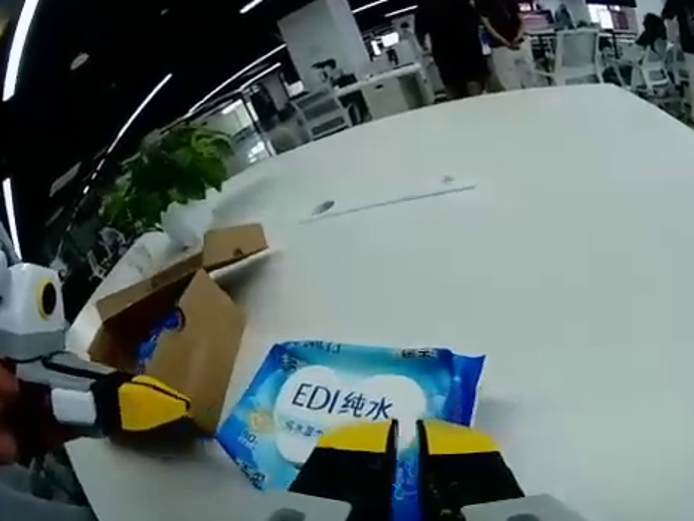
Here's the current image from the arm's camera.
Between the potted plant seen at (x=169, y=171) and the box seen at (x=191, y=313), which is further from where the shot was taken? the potted plant
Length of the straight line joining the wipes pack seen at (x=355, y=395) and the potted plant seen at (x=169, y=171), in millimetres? 706 millimetres
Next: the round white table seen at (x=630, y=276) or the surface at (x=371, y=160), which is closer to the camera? the round white table seen at (x=630, y=276)
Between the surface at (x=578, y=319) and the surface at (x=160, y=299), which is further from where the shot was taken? the surface at (x=160, y=299)
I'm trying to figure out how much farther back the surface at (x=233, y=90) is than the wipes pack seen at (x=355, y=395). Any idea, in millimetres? 5079 millimetres
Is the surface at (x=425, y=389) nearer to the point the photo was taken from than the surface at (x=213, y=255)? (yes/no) yes
